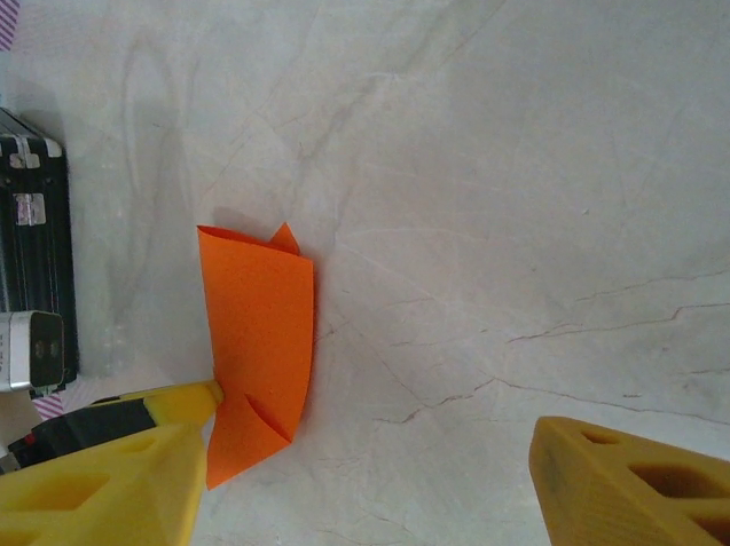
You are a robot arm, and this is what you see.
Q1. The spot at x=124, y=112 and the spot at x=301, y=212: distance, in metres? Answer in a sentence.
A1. The spot at x=301, y=212 lies at a distance from the spot at x=124, y=112 of about 0.213 m.

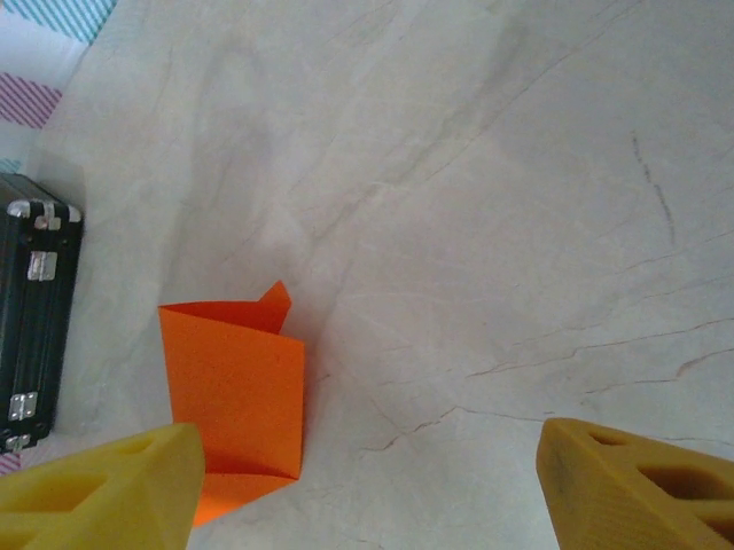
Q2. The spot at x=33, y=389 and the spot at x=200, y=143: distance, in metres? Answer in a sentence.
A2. The spot at x=200, y=143 lies at a distance from the spot at x=33, y=389 of about 0.373 m.

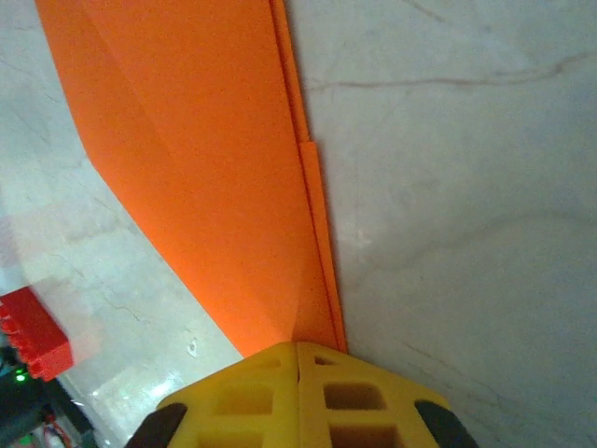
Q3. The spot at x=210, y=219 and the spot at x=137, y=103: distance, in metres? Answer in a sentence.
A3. The spot at x=137, y=103 lies at a distance from the spot at x=210, y=219 of about 0.037 m.

